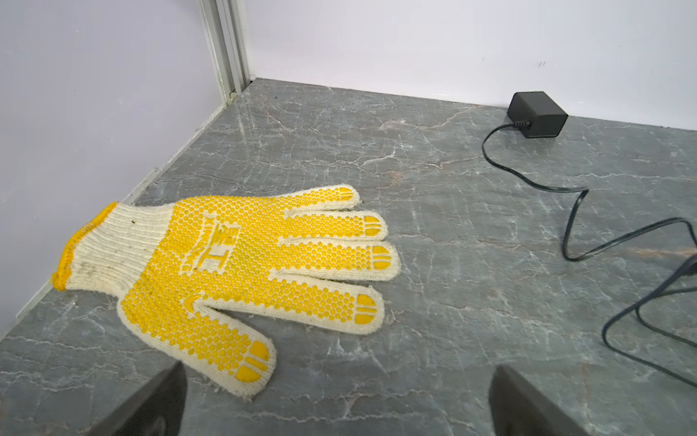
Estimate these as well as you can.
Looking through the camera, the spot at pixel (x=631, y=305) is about 219 mm away.
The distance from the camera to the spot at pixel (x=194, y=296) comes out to 204 mm.
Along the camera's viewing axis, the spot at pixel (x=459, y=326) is 204 mm out.
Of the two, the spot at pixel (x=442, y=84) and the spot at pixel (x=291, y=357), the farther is the spot at pixel (x=442, y=84).
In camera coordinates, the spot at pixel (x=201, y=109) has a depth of 403 mm.
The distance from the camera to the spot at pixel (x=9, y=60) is 199 mm.
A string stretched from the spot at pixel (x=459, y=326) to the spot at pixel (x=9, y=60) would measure 345 mm.
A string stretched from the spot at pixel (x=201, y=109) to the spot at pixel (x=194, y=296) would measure 286 mm.
